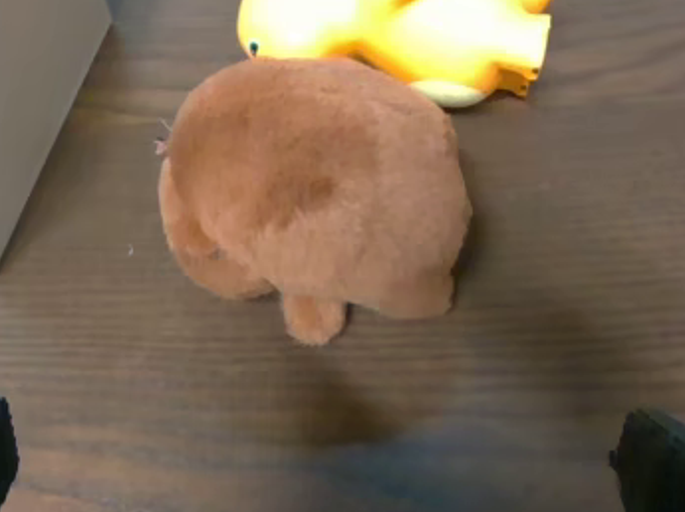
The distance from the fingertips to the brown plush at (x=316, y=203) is 4.0 inches.
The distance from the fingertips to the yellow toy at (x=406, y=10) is 8.5 inches.
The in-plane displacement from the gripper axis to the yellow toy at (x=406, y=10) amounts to 1.5 inches to the right and 1.5 inches up.
